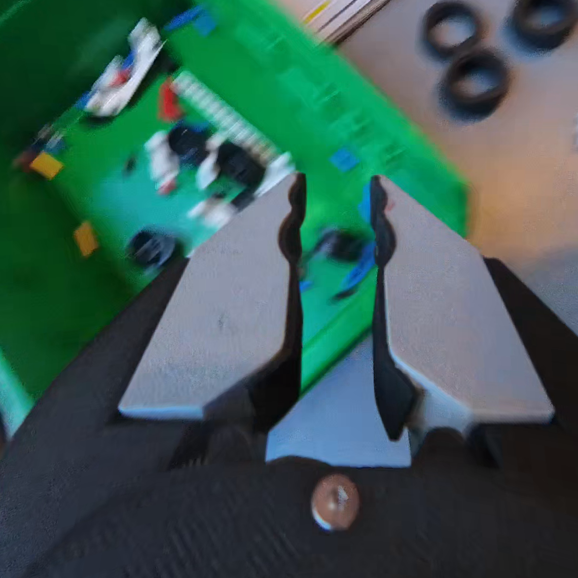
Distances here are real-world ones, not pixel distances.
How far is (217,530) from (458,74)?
0.956 ft

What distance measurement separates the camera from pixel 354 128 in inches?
8.35

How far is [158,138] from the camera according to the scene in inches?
11.72

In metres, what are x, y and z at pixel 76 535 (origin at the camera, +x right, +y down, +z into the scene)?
(-0.023, 0.027, 0.057)

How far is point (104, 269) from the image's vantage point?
309 millimetres

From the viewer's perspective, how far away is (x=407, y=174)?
8.00 inches

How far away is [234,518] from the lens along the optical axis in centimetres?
5.5

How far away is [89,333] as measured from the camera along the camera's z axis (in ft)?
0.854

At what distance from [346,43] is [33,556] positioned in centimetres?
31.3

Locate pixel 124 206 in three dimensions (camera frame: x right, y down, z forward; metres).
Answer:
(-0.118, -0.066, 0.312)

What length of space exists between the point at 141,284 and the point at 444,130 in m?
0.238

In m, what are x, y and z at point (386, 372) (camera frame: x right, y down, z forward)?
(0.018, 0.014, 0.075)

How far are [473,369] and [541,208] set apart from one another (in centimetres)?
22.5

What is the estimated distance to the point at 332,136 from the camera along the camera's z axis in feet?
0.855

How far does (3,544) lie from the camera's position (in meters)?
0.061

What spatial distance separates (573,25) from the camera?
21.7 centimetres

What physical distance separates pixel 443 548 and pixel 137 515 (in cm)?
3.6
